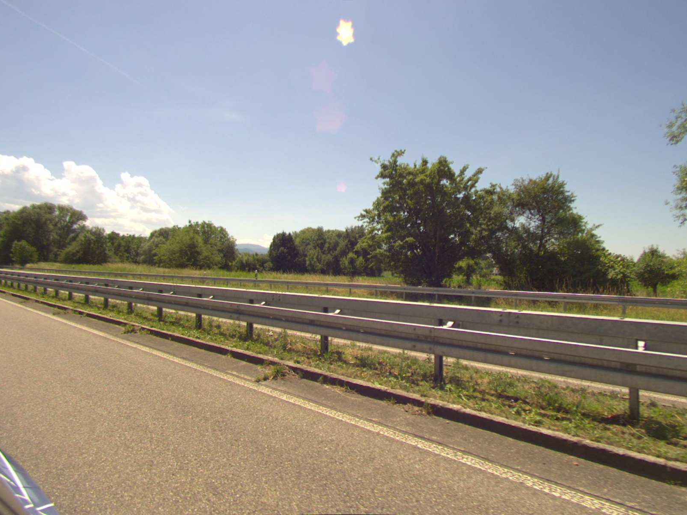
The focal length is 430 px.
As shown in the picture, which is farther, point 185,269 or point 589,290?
point 185,269

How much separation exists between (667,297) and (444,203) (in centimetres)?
1151

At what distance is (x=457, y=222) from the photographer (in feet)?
75.1

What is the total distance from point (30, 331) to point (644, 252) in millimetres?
41271

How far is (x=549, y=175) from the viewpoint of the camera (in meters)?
20.5

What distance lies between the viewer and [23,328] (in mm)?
9604

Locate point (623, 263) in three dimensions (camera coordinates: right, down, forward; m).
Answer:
(13.31, 0.27, 20.14)

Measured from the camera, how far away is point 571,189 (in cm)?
2065

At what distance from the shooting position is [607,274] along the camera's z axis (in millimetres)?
19099

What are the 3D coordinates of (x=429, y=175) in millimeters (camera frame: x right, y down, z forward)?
(4587, -4266, 22746)

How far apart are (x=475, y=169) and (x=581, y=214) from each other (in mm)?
6222

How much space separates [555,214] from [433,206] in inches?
241

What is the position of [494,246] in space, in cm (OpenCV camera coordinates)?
(798, -60, 2248)

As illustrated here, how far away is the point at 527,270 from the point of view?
2415 centimetres

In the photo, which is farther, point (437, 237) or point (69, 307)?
point (437, 237)

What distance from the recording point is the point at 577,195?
20.2 metres

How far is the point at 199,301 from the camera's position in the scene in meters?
8.45

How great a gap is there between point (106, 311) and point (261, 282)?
20.4 meters

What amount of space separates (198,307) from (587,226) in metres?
19.7

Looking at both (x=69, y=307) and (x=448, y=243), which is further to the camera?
(x=448, y=243)

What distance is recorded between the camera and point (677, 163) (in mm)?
18339

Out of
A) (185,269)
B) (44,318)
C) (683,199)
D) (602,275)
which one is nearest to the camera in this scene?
(44,318)

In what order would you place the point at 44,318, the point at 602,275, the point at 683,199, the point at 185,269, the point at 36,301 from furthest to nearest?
the point at 185,269 > the point at 683,199 > the point at 602,275 > the point at 36,301 > the point at 44,318
